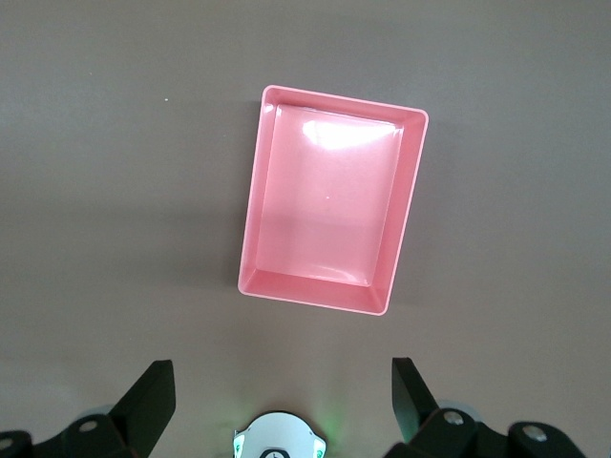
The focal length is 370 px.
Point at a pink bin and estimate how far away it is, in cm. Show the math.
Location: (250, 239)
Edges: (314, 305), (346, 97)
Size in the image = √((346 - 314)² + (305 - 97)²) = 210 px
True size ≈ 32.4 cm
Distance = focal length · true size / size in the image = 370 · 32.4 / 210 = 57.1 cm
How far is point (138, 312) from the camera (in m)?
0.71
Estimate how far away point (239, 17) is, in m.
0.59
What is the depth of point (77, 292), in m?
0.70
